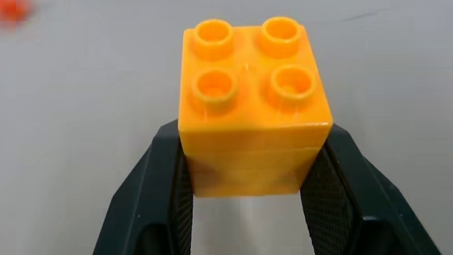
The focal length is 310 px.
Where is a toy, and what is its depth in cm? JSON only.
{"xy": [256, 120], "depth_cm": 6.6}
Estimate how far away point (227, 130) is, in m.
0.065
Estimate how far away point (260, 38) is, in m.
0.076
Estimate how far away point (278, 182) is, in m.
0.082
